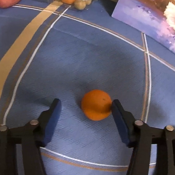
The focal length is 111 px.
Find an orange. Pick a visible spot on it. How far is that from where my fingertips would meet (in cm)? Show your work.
Where the fingertips would meet: pixel (85, 100), depth ~ 13.1 cm
Orange: pixel (96, 105), depth ~ 11.7 cm
Ahead = object depth - fingertip depth = 11.7 - 13.1 = -1.4 cm
Right of the fingertips ~ 1.2 cm
Down from the fingertips ~ 0.2 cm
Distance = sqrt(ahead**2 + right**2 + down**2) = sqrt((-1.4)**2 + 1.2**2 + 0.2**2) = 1.9 cm
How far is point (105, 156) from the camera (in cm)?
11.6
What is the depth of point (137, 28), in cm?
24.5
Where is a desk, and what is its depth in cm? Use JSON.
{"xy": [101, 56], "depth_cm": 17.8}
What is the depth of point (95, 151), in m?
0.117
